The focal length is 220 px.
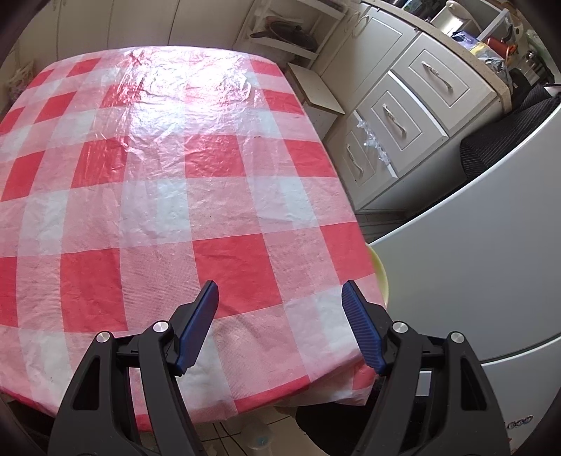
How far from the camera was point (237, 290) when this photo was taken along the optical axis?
0.143 m

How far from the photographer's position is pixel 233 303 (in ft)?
0.451

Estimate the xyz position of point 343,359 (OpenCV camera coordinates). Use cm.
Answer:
(5.0, 10.3, 14.2)

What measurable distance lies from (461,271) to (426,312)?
13.8cm

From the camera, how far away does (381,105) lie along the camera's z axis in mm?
606

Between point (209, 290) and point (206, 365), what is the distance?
5.4 centimetres

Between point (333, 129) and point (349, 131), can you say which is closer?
point (349, 131)

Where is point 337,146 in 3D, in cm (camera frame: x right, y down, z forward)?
(23.9, -33.7, 82.7)

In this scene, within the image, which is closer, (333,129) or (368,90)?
(368,90)

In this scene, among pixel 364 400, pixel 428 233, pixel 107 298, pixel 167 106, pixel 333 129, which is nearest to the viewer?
pixel 107 298

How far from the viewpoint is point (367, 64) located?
0.607 meters

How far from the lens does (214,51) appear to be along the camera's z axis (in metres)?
0.281

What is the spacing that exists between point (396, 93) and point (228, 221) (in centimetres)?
72.2

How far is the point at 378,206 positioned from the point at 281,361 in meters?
0.784

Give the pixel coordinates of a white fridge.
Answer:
[473,263]

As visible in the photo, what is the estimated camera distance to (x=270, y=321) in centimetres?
14.1

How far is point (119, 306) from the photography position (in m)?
0.104

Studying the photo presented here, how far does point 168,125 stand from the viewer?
18.0 centimetres
